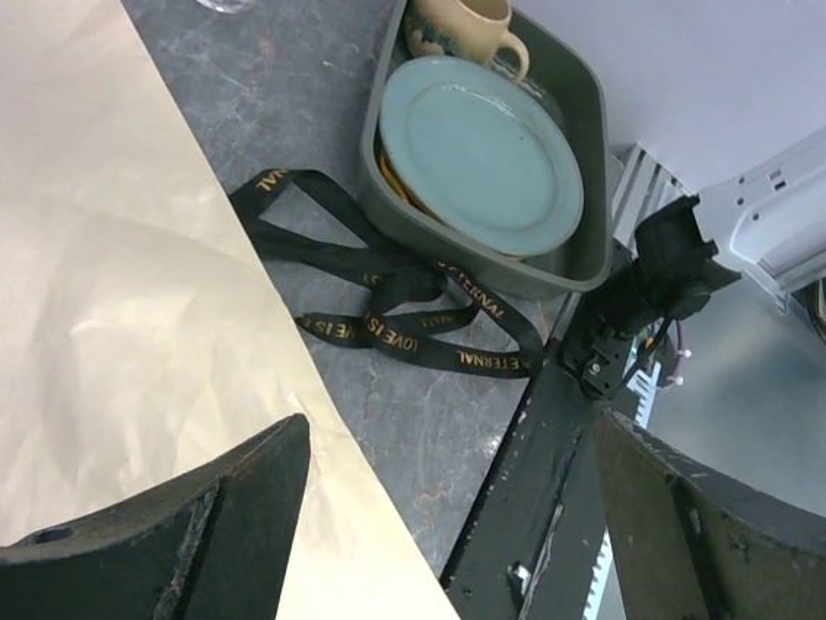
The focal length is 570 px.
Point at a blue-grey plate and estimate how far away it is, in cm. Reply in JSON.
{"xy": [470, 142], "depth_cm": 54.8}
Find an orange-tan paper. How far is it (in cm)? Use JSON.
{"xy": [143, 346], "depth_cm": 36.0}
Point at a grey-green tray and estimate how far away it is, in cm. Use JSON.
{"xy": [561, 80], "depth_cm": 68.2}
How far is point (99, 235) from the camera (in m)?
0.375
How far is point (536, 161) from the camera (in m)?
0.583
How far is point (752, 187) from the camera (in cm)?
44.4
